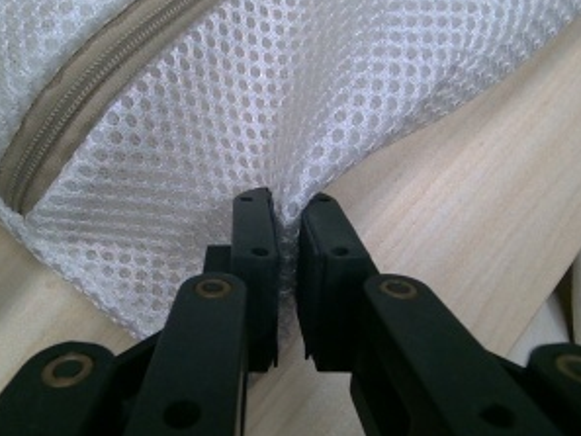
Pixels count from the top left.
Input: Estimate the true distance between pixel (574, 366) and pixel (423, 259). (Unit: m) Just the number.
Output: 0.069
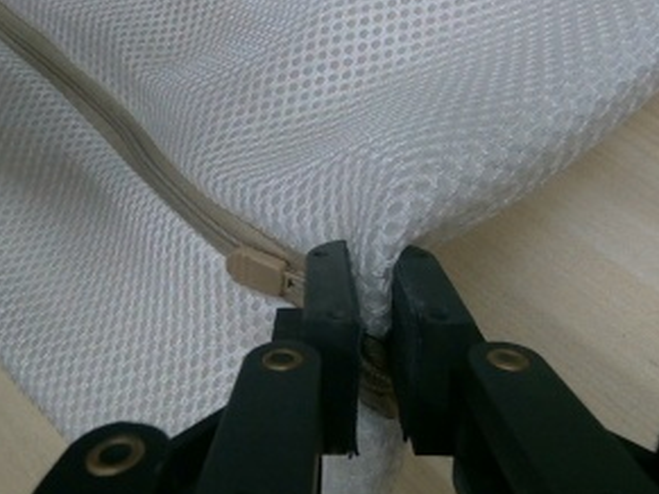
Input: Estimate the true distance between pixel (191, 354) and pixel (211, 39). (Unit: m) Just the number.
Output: 0.120
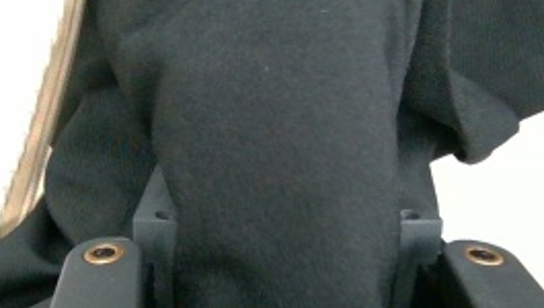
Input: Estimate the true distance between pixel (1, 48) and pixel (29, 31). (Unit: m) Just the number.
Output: 0.010
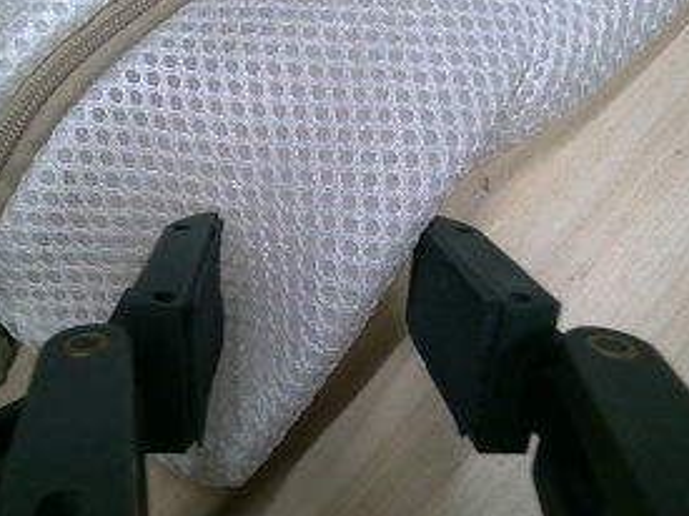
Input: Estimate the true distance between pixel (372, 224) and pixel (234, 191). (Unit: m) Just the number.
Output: 0.026
